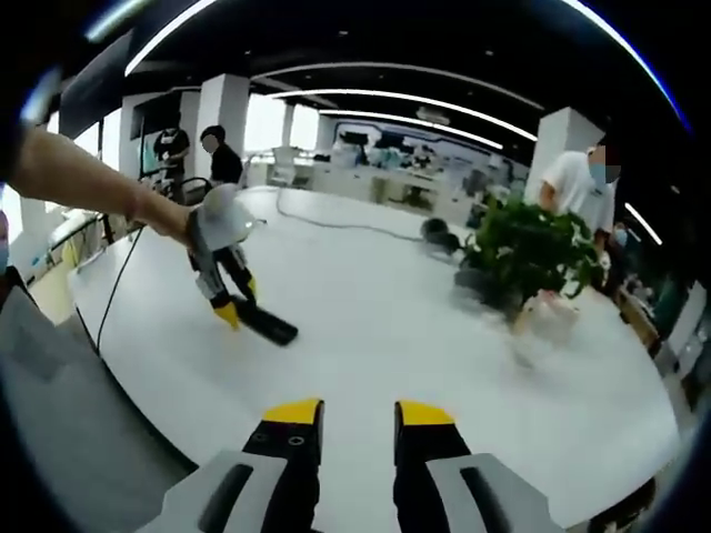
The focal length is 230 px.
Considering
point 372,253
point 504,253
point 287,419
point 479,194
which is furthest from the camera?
point 479,194

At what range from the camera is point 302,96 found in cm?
417.8

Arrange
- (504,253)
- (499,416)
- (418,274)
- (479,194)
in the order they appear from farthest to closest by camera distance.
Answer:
(479,194) → (418,274) → (504,253) → (499,416)

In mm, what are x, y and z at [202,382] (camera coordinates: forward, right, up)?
(235, -195, -124)

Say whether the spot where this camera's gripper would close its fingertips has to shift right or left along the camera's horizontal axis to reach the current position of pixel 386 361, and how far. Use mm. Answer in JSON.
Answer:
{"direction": "right", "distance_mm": 32}

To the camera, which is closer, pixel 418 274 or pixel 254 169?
pixel 418 274

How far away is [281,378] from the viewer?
10.70 inches

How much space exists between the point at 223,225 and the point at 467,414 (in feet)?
1.273

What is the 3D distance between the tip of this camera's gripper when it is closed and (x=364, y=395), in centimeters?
16.4

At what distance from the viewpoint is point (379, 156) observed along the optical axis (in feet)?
15.928

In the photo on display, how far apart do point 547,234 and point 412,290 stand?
32.6 cm

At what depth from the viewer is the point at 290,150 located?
8.312 ft

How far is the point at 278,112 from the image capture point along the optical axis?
415.5 cm

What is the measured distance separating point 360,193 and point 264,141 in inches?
131.13

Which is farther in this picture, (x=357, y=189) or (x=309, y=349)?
(x=357, y=189)

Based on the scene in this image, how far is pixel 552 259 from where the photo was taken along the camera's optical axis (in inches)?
14.65

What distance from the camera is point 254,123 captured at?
3689 mm

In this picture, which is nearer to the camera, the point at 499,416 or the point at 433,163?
the point at 499,416

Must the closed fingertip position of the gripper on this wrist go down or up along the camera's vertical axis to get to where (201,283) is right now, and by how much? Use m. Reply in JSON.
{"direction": "up", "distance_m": 0.058}

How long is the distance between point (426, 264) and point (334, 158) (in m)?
2.741

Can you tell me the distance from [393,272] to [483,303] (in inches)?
8.74

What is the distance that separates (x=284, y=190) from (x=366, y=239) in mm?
723

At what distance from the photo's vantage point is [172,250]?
1.598ft

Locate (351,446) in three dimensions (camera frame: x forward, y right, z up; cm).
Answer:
(21.0, -0.4, -17.4)

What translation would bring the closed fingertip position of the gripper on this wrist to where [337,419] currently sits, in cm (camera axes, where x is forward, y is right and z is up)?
(10.9, -3.2, -9.7)

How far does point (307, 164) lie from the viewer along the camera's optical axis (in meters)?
2.633

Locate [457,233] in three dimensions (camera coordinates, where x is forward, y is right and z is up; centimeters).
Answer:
(93.3, 43.8, 22.4)
